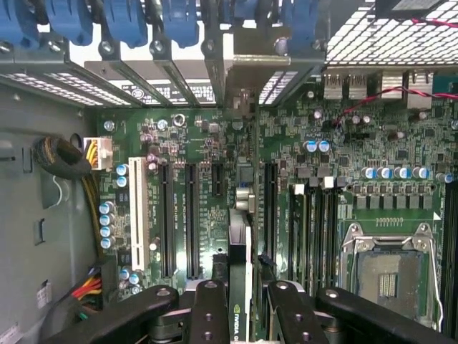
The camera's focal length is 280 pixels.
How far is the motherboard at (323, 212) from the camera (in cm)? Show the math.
True span ≈ 27.1 cm
Endpoints: (103, 226), (444, 205)
Span in pixels = √((444 - 103)² + (226 - 205)²) = 342 px
Distance = focal length · true span / span in pixels = 280 · 27.1 / 342 = 22.2 cm
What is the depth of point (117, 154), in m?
0.222
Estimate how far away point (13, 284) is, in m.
0.147
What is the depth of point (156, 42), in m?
0.107
